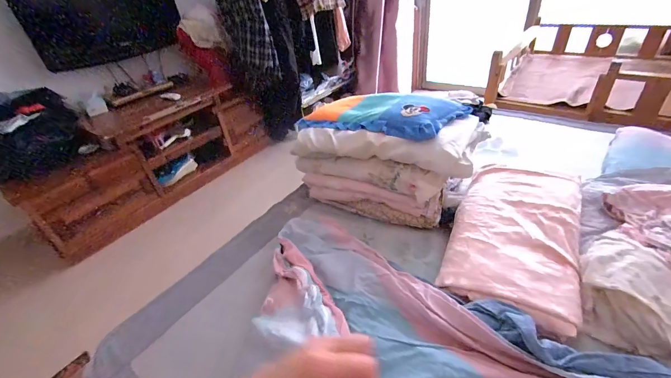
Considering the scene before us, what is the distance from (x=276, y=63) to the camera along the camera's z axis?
79.21 inches

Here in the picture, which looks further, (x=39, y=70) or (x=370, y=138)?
(x=39, y=70)

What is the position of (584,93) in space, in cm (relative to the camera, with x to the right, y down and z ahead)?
(123.6, -47.4, 156.8)

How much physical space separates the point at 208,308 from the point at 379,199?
0.559 meters

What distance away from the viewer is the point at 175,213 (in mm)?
2015

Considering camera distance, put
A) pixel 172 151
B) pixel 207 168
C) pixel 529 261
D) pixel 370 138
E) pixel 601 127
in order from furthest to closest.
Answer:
pixel 207 168, pixel 172 151, pixel 601 127, pixel 370 138, pixel 529 261

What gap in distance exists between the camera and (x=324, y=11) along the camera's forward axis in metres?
2.038

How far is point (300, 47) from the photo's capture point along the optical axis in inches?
81.79

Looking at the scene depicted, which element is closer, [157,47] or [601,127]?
[601,127]

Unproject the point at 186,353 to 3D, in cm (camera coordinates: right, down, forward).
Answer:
(-36.4, 40.1, 77.0)

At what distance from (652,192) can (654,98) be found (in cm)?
86.4

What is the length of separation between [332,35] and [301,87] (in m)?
0.417

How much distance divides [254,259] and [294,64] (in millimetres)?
1587

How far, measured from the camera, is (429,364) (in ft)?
2.000

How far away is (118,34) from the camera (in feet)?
5.884

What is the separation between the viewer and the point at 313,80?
2328mm

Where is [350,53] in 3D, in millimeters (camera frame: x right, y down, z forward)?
(124, -1093, 2551)

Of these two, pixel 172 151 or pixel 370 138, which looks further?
pixel 172 151

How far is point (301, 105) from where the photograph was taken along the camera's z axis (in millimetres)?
2379

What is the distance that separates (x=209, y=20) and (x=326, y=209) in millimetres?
1670

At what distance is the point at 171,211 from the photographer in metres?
1.991

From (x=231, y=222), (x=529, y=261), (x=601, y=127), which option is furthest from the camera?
(x=231, y=222)

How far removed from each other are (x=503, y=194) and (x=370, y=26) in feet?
6.769
